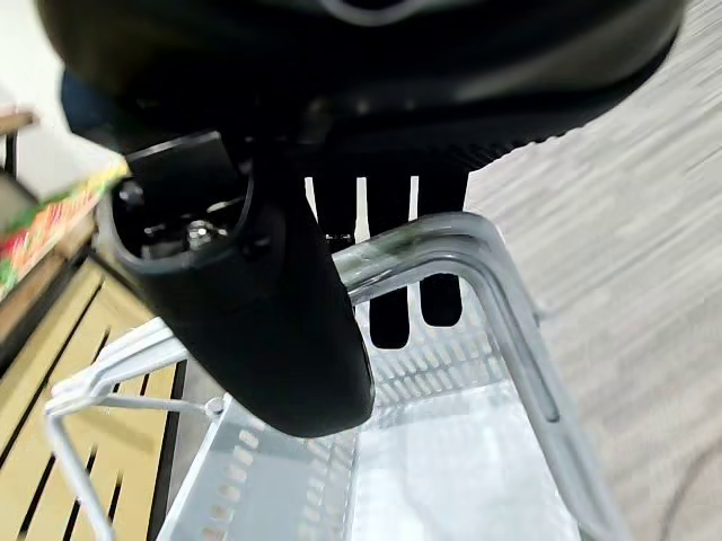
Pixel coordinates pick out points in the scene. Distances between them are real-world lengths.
Distance between the spot at pixel <367, 361> and the spot at pixel <561, 470> please -> roughly 8.0 cm
Which object lies further away from the lens, the spot at pixel <367, 361> or the spot at pixel <640, 355>? -> the spot at pixel <640, 355>
Is the spot at pixel <297, 400> in front of the spot at pixel <710, 228>, as seen from the camera? True or false? -> true
Does the spot at pixel <456, 372> or the spot at pixel <551, 404> sit farther from the camera? -> the spot at pixel <456, 372>
I want to know how far the spot at pixel <561, 470> is from the camera. -> roughly 11.4 cm
